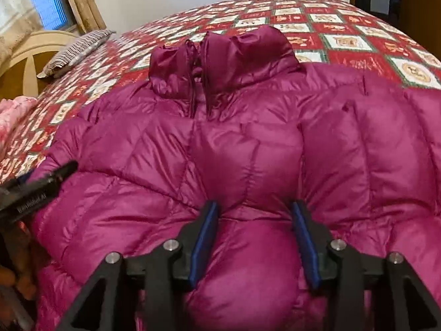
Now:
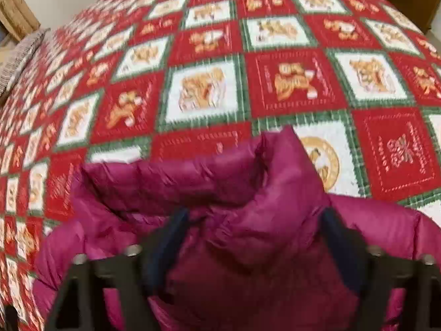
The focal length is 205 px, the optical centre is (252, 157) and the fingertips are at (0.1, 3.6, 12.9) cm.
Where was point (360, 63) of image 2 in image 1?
[340, 38]
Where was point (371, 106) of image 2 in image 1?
[341, 50]
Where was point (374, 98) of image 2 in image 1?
[345, 47]
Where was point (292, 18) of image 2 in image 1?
[303, 24]
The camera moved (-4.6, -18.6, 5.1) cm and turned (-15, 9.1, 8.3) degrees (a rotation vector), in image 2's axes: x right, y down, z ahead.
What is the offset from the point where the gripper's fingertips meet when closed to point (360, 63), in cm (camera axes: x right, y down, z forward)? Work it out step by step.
Match in image 1: (340, 38)
Lens distortion: too large to triangulate
Estimated depth: about 18.5 cm
Right of the camera: about 11.9 cm
Down from the camera: about -10.3 cm
From the fingertips = (right, down, depth) - fingertips = (11.9, -10.3, 18.5) - (0.1, 3.6, 12.9) = (11.8, -13.9, 5.6) cm
Between the fingers? no
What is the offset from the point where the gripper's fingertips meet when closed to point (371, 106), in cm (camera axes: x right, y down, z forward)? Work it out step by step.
Match in image 1: (341, 50)
Lens distortion: too large to triangulate
Estimated depth: about 16.3 cm
Right of the camera: about 11.0 cm
Down from the camera: about -4.7 cm
From the fingertips = (right, down, depth) - fingertips = (11.0, -4.7, 16.3) - (0.1, 3.6, 12.9) = (10.9, -8.3, 3.4) cm
Between the fingers? no
